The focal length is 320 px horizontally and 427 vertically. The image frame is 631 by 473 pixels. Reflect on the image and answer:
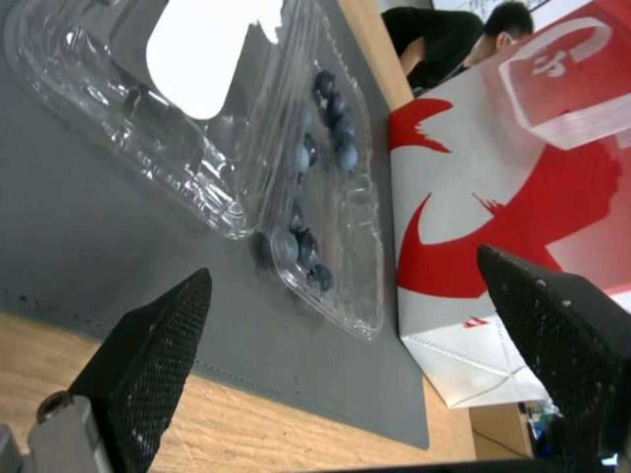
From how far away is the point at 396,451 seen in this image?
26.7 cm

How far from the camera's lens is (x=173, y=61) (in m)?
0.13

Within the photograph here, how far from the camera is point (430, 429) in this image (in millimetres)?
346

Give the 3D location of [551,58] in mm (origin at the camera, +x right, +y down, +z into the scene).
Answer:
(266, -152, 356)

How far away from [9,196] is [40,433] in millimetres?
62

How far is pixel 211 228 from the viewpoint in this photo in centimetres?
15.4

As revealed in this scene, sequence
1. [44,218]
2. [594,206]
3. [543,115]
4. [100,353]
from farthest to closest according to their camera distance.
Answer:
[543,115], [594,206], [44,218], [100,353]

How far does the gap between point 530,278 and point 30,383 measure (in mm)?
144

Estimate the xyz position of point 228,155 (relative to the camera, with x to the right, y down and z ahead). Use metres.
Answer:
(-0.045, -0.033, 0.167)

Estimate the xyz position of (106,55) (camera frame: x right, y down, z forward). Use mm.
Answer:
(-85, -56, 128)

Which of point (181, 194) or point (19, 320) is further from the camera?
point (181, 194)

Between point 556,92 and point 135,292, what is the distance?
0.41 meters

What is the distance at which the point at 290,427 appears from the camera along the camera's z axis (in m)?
0.17

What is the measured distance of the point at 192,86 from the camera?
137mm

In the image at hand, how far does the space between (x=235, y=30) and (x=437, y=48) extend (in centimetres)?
181.4

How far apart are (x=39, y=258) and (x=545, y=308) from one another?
0.15 m

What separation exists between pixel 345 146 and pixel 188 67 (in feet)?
0.52

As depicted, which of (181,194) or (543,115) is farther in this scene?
(543,115)

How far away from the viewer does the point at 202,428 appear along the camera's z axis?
0.13 metres

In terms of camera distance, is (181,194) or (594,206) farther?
(594,206)

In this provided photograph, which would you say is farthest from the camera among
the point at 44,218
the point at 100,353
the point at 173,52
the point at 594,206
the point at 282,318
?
the point at 594,206

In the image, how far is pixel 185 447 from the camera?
0.396ft

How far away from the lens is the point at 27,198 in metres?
0.10
